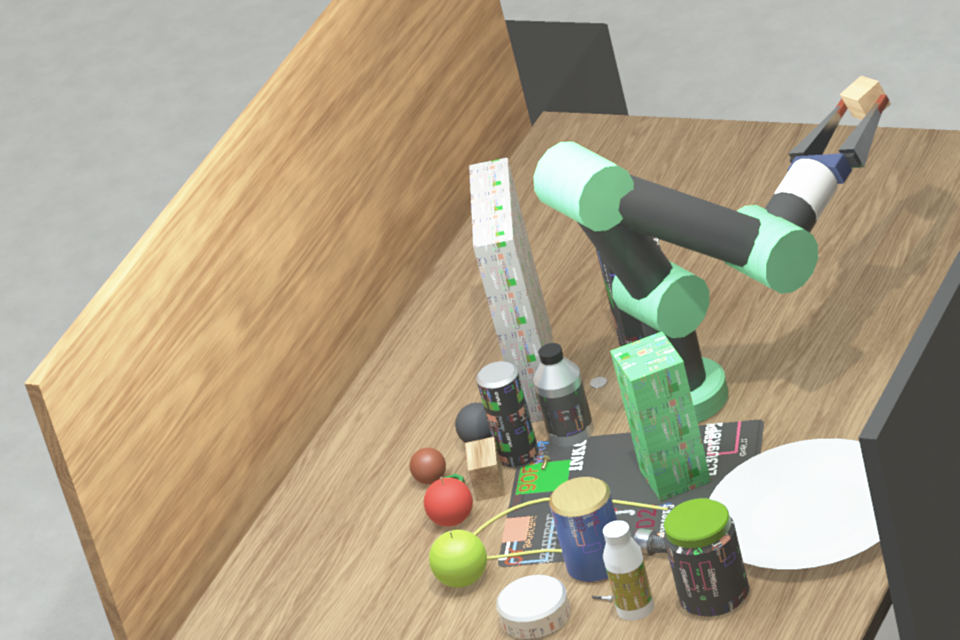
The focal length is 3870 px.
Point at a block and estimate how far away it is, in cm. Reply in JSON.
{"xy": [485, 469], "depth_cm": 480.6}
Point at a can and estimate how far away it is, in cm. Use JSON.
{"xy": [507, 414], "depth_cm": 482.0}
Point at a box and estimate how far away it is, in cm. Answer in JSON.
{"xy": [509, 273], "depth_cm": 481.7}
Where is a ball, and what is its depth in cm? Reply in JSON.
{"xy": [427, 465], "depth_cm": 485.4}
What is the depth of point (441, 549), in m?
4.665
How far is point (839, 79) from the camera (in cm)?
687.5
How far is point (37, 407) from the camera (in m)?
4.519
